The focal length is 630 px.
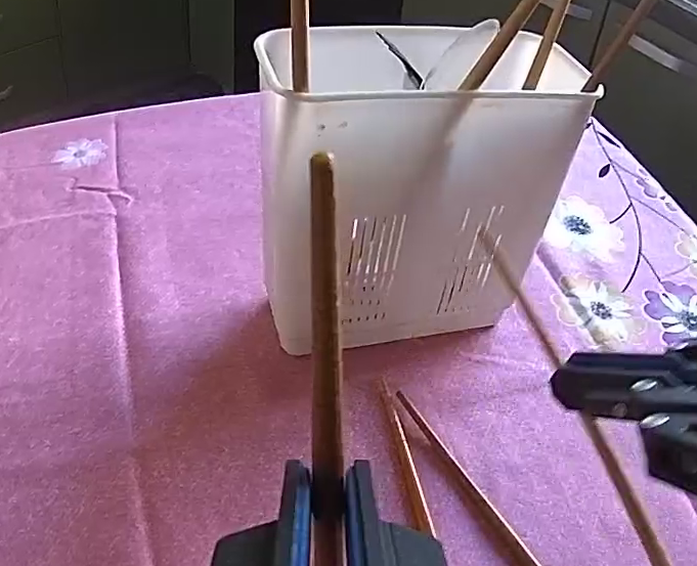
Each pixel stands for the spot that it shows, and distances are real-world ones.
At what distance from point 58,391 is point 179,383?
0.215 ft

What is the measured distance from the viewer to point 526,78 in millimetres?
283

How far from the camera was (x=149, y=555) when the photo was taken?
246 millimetres

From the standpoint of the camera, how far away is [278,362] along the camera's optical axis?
0.328 meters

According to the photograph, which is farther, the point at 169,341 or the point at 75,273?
the point at 75,273

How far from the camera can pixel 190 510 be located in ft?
0.866

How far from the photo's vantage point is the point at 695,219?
79.3 centimetres

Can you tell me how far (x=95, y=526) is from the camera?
0.251 metres

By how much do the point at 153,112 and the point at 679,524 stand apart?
484 millimetres

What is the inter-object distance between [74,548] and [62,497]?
2.6 centimetres

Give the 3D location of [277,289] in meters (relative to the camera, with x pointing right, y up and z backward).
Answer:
(-0.034, -0.003, -0.299)

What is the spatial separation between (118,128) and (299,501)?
446 mm

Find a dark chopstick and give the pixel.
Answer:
[325, 313]

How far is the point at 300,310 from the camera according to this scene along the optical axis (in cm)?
30.3

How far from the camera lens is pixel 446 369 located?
336mm

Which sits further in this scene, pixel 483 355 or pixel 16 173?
pixel 16 173

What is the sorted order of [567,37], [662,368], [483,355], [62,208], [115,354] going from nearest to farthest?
[662,368] < [115,354] < [483,355] < [62,208] < [567,37]

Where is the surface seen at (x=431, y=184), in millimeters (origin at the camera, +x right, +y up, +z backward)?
(35, 42, -263)
